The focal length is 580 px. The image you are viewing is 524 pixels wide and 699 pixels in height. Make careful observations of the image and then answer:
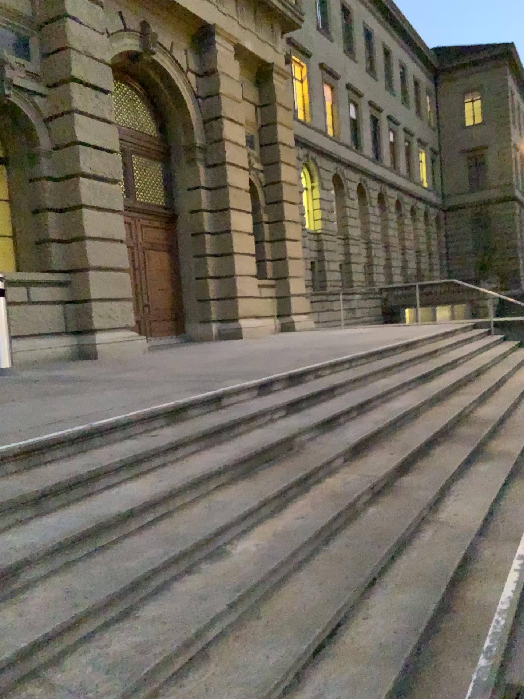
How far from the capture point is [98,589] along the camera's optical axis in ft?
7.44

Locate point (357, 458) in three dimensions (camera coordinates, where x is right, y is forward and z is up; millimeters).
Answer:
(699, 4199, -844)

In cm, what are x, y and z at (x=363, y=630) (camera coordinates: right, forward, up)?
(44, 252, -125)

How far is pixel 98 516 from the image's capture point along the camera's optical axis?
266 centimetres

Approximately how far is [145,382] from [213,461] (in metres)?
1.47

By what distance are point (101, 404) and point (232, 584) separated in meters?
1.94

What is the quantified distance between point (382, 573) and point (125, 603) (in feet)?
4.48

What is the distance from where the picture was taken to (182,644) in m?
2.17

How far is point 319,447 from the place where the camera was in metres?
4.05

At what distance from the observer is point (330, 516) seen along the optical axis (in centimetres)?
335

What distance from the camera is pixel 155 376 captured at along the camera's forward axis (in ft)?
16.2

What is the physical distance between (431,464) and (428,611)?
1908mm

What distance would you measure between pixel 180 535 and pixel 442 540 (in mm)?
1617

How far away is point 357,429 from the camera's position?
4422mm

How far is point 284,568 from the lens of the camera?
2795 millimetres

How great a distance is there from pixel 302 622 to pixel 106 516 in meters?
1.00

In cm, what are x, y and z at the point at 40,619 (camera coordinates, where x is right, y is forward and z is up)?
(-75, 199, -95)

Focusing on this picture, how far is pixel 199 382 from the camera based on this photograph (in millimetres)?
4699
